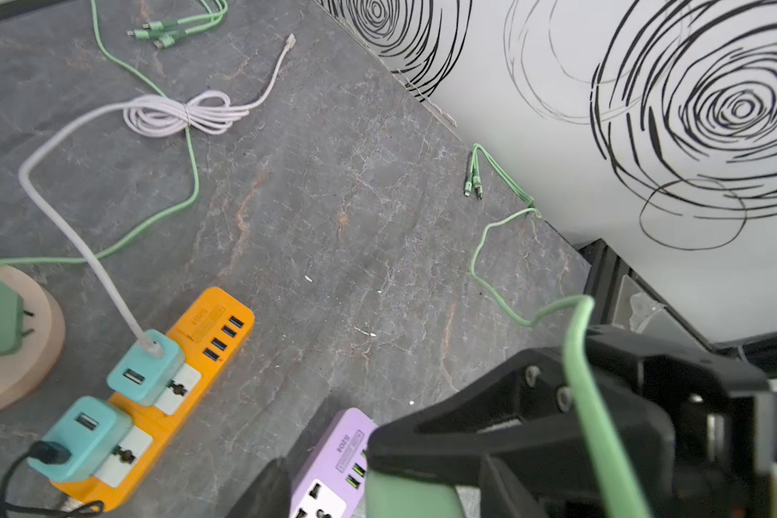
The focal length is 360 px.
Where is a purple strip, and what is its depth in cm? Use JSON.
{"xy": [348, 438], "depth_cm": 31.1}
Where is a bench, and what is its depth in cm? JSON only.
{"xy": [348, 222], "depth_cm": 42.8}
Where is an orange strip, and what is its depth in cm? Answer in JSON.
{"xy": [209, 343], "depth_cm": 29.5}
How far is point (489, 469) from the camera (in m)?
0.09
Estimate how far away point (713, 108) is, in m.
0.43
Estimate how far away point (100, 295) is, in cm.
30.3
